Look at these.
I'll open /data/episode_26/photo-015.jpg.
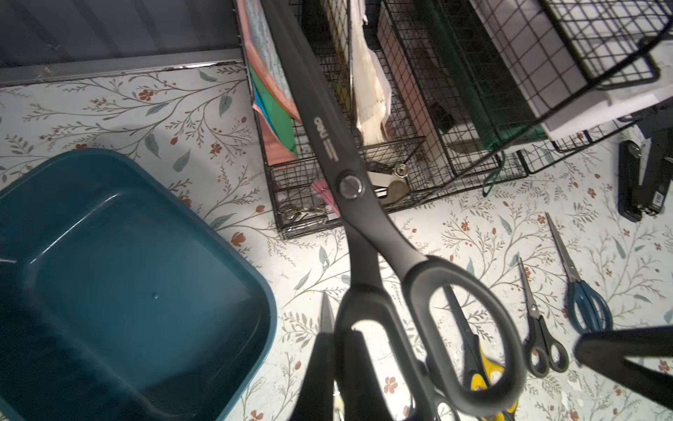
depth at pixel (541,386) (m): 0.29
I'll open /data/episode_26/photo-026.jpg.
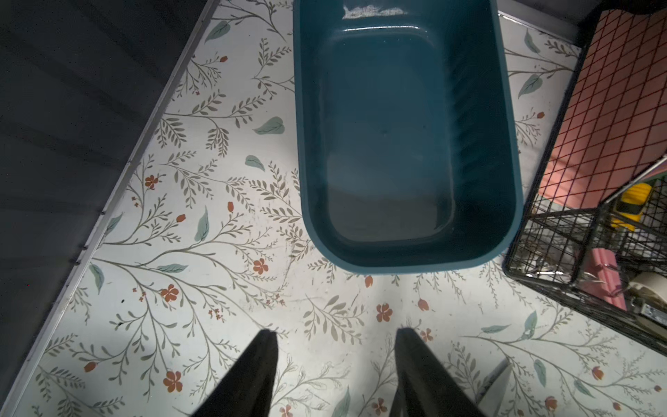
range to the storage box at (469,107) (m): 0.22
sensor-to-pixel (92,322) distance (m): 0.22
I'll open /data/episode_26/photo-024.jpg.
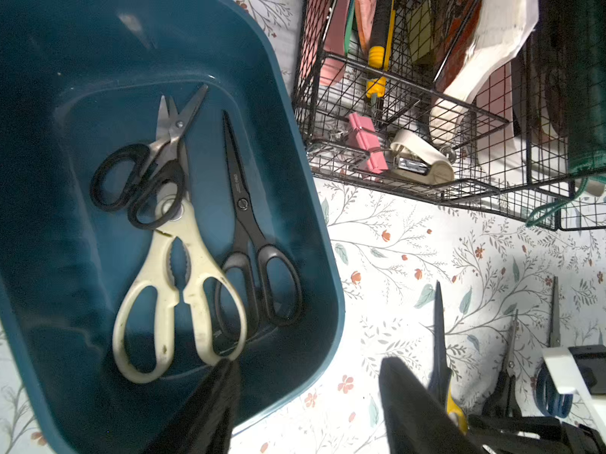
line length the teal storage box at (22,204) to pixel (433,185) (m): 0.29
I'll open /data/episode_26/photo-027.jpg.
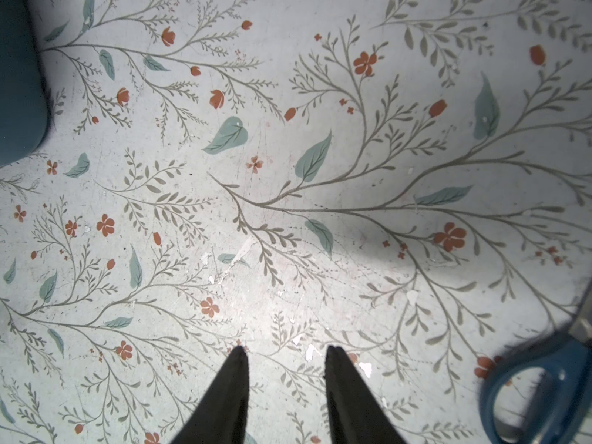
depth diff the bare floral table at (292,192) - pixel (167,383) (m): -0.03
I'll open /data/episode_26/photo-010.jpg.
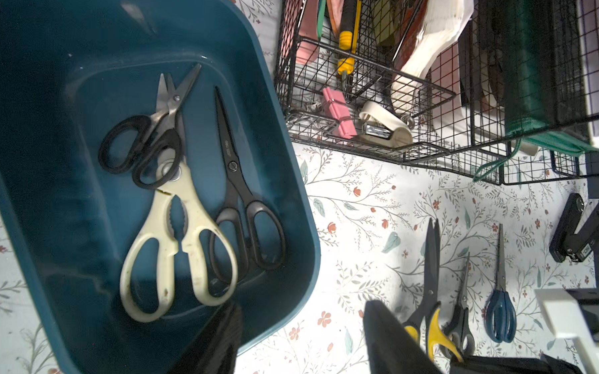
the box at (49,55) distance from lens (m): 0.16
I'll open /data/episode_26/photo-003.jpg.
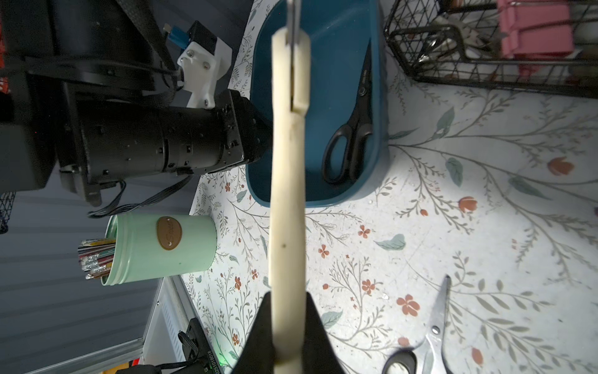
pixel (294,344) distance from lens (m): 0.06
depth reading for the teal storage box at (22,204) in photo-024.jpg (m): 0.14
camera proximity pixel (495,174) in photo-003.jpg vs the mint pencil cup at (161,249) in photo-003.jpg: pixel (495,174) in photo-003.jpg
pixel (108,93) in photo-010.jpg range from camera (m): 0.19
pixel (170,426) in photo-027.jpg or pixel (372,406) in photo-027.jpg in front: pixel (372,406) in photo-027.jpg
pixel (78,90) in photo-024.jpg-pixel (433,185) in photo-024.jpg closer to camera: pixel (78,90) in photo-024.jpg
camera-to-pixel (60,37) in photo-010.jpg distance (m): 0.16
